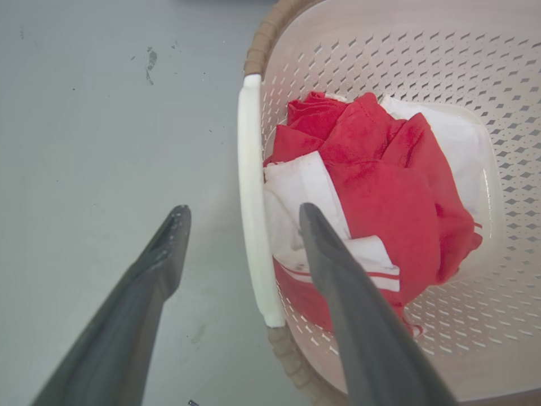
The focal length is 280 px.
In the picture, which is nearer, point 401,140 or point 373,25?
point 373,25

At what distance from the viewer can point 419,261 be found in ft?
0.67

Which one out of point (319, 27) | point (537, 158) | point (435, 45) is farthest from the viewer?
point (537, 158)

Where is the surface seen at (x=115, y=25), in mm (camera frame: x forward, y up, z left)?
(307, 214, 186)

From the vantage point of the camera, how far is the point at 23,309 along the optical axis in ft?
0.91

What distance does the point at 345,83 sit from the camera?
9.97 inches

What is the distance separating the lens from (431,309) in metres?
0.25

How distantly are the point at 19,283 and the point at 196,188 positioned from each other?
0.22m

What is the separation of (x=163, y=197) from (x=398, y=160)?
9.21 inches

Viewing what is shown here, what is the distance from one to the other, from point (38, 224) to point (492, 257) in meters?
0.50

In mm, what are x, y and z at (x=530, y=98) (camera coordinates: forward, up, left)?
(258, 97, -243)

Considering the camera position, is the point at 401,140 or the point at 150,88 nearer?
the point at 401,140

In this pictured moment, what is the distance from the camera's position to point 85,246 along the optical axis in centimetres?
28.8

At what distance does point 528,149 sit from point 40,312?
1.753ft

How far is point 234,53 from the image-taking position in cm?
30.8

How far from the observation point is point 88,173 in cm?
29.5

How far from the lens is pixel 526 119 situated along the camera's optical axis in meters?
0.27

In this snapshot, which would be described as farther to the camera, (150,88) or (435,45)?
(150,88)

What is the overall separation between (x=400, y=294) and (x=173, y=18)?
0.37 meters

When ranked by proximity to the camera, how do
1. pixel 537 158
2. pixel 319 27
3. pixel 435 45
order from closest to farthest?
1. pixel 319 27
2. pixel 435 45
3. pixel 537 158

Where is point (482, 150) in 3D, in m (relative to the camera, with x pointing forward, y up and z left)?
(0.311, 0.058, -0.234)

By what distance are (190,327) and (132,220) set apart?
131 mm

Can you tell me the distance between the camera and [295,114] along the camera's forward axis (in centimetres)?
26.4
